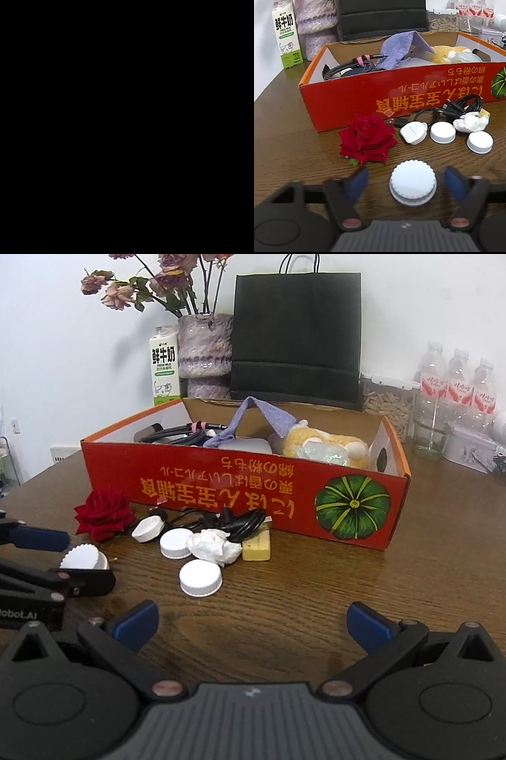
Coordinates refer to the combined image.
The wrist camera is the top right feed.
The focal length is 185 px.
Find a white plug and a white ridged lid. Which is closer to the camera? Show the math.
White plug: pixel (413, 133), depth: about 20.6 cm
White ridged lid: pixel (412, 185), depth: about 14.5 cm
Comparison: 14.5 < 20.6
Closer: white ridged lid
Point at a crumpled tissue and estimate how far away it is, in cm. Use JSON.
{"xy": [470, 121], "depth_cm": 20.2}
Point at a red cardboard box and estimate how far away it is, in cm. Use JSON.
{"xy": [408, 92], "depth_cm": 22.5}
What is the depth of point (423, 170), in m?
0.153
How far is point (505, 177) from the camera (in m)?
0.164
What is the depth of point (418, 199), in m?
0.143
